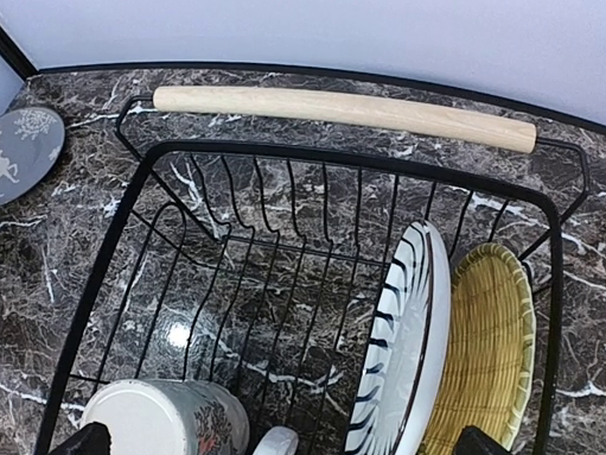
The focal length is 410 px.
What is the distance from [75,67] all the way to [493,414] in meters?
0.808

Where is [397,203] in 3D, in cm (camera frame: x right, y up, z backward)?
(10.0, 2.5, -42.2)

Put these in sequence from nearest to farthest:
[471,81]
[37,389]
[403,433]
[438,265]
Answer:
[403,433], [438,265], [37,389], [471,81]

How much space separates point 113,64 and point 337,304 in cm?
55.2

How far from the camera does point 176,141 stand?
30.0 centimetres

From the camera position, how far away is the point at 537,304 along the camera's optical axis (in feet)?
1.162

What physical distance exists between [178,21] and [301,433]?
0.546 m

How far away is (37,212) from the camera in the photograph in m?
0.495

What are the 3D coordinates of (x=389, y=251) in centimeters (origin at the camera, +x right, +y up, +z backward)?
(8.7, -2.3, -40.0)

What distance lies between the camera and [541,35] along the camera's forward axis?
378 millimetres

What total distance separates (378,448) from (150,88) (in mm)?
555

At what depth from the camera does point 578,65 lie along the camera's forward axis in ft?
1.283

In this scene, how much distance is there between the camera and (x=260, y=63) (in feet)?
1.838

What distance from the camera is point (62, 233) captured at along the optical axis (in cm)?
47.1

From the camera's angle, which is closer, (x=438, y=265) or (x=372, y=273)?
(x=438, y=265)

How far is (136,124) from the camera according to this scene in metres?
0.531

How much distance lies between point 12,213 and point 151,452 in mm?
493

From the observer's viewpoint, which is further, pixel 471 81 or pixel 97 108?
pixel 97 108

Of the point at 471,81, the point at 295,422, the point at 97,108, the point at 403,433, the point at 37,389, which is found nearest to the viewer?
the point at 403,433

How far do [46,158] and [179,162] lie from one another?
23.1 cm

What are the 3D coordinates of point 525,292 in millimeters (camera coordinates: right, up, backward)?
(121, -34, -196)

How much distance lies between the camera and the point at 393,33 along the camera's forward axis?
17.91 inches

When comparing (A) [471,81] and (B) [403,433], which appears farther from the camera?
(A) [471,81]
